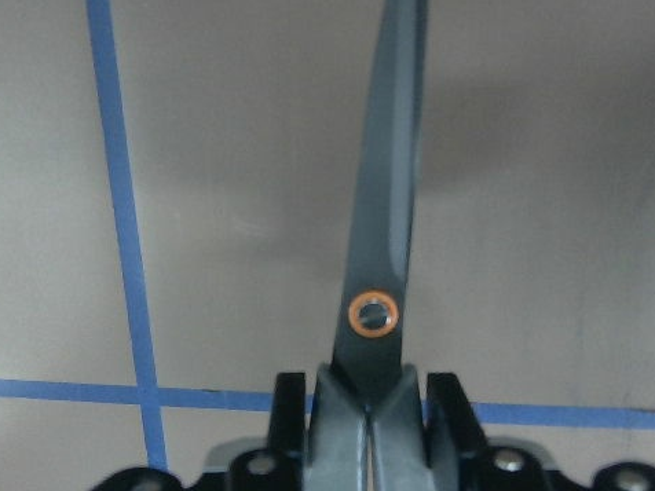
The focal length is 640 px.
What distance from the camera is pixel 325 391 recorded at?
138 millimetres

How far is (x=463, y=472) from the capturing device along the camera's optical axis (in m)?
0.122

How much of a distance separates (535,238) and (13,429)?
26.2 centimetres

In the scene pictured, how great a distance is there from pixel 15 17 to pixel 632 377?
0.290 m

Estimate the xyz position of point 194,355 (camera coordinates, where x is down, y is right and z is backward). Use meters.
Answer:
(0.049, -0.060, -0.287)

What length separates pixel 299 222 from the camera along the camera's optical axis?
0.262m

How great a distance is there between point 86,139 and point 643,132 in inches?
8.64

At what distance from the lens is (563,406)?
0.888 feet

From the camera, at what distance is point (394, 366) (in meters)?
0.138

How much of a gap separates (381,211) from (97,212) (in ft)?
0.589

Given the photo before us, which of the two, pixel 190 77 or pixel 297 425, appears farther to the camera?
pixel 190 77

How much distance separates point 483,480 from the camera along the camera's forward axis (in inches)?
4.37

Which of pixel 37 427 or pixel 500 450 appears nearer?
pixel 500 450

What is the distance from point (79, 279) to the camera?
28.4cm

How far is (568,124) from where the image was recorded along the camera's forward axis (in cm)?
23.8

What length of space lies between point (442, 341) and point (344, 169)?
8.3cm

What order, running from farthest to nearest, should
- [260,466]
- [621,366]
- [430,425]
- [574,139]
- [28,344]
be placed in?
[28,344] → [621,366] → [574,139] → [430,425] → [260,466]

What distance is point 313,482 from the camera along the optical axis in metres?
0.135

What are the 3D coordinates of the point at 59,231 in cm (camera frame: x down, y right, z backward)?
(-0.6, -11.8, -27.8)

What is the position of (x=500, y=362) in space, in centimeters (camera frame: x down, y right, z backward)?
(4.9, 7.2, -26.9)

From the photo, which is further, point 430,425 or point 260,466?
point 430,425

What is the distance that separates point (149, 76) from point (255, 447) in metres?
0.176

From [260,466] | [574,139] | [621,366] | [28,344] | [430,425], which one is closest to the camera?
[260,466]
